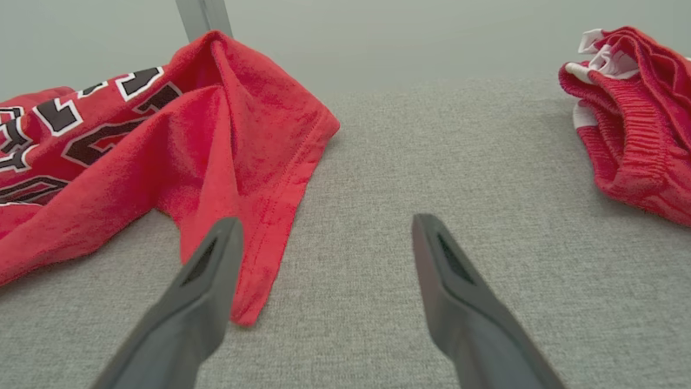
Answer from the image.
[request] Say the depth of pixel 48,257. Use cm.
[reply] 21.7
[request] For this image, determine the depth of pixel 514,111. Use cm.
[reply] 32.8
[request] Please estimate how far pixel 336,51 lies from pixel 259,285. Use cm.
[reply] 54.6
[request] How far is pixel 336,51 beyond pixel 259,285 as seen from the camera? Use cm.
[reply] 47.4
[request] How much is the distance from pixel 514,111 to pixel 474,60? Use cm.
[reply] 39.5
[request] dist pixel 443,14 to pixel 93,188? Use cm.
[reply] 57.2
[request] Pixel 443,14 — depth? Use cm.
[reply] 64.7
